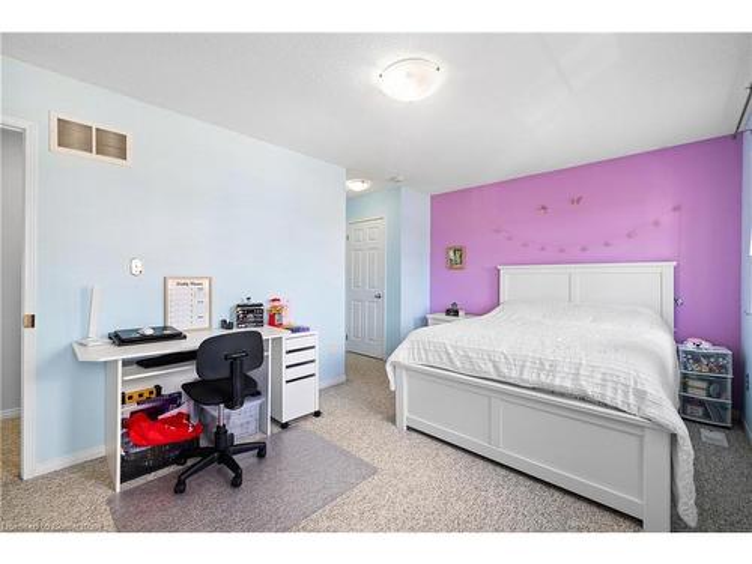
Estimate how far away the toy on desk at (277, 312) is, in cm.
295.2
